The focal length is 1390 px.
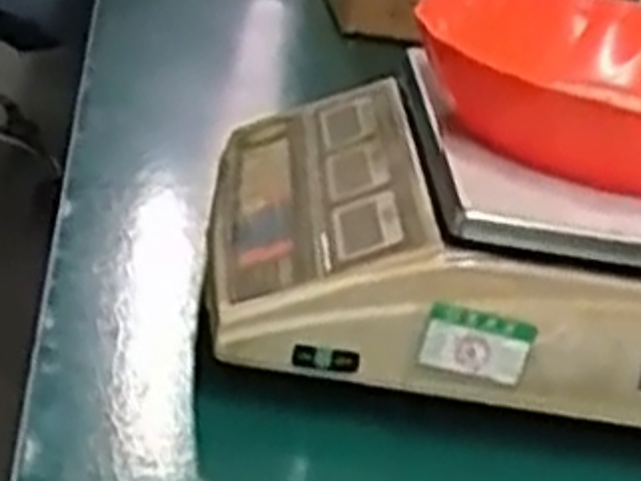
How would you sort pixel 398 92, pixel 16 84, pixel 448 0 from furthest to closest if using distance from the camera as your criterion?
pixel 16 84, pixel 398 92, pixel 448 0

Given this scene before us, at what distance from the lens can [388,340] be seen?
62.2 cm

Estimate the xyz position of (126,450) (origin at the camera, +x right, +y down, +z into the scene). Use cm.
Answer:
(-8.3, 9.0, 59.2)

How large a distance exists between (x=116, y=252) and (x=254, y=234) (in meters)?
0.122

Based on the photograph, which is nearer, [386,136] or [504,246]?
[504,246]

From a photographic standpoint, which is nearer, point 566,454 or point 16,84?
point 566,454

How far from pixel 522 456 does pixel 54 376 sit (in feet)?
0.717

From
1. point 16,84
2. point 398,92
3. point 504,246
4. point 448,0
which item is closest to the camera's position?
point 504,246

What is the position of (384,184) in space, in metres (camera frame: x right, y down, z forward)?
(0.031, -0.028, 0.695)

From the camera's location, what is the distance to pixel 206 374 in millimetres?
636

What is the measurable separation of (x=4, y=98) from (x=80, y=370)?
2185mm

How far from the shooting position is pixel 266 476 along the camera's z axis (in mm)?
629

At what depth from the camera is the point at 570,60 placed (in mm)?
745

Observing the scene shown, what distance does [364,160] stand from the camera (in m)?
0.737

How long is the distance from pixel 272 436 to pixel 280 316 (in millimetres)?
56

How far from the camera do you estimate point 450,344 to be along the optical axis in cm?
62.3

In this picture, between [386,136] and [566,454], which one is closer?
[566,454]

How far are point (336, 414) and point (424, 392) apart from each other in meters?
0.041

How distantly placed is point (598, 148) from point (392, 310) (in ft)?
0.414

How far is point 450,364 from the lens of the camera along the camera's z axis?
630 millimetres

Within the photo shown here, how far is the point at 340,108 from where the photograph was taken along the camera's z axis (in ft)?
2.661

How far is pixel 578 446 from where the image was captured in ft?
2.106

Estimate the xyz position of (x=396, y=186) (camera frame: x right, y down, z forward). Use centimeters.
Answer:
(3.7, -2.7, 68.7)
